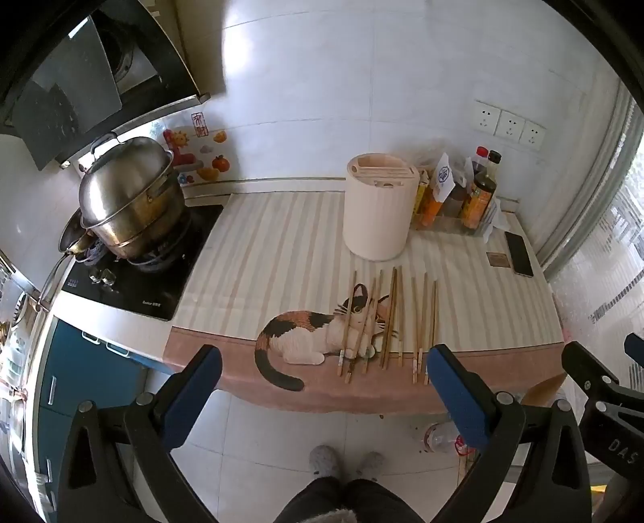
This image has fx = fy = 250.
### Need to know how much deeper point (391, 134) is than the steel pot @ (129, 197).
6.3 inches behind.

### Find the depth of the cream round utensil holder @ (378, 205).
16.8 inches.

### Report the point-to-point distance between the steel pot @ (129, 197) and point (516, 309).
roughly 36.2 inches

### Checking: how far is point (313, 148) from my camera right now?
Somewhere near 23.8 inches.

